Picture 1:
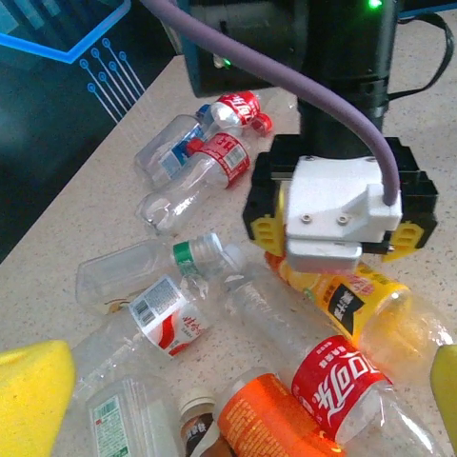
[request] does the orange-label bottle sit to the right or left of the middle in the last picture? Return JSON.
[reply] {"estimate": "right"}
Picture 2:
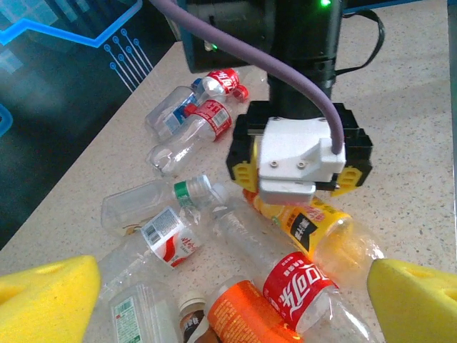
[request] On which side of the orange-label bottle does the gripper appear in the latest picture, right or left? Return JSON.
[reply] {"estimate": "left"}
